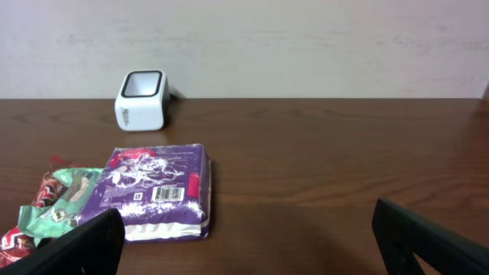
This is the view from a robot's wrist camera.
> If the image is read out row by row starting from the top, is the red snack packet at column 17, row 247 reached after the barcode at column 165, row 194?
yes
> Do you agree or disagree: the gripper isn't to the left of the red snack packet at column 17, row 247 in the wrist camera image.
agree
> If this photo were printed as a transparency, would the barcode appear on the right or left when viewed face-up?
left
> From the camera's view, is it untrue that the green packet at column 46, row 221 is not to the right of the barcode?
no
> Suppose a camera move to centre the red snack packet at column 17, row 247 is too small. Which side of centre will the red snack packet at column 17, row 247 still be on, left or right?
left
